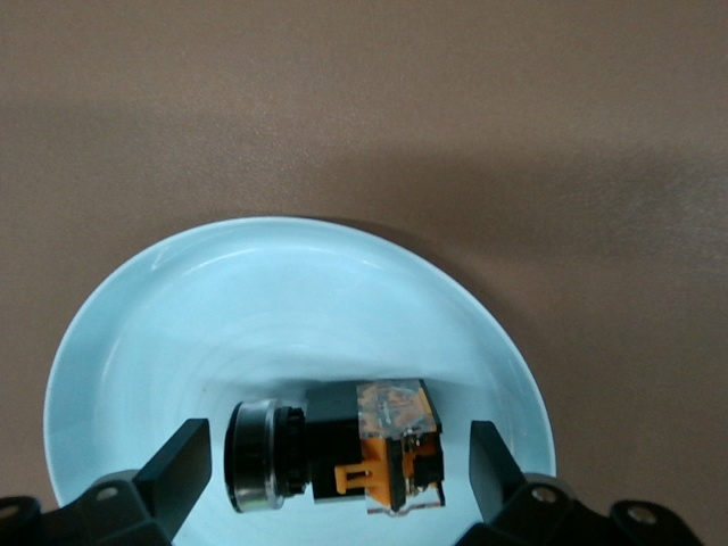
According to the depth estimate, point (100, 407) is seventeen centimetres from the camera.
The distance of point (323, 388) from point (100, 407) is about nine centimetres.
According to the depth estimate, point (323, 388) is sixteen centimetres from the camera.
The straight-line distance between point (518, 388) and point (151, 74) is sixteen centimetres.
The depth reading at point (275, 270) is fifteen centimetres.
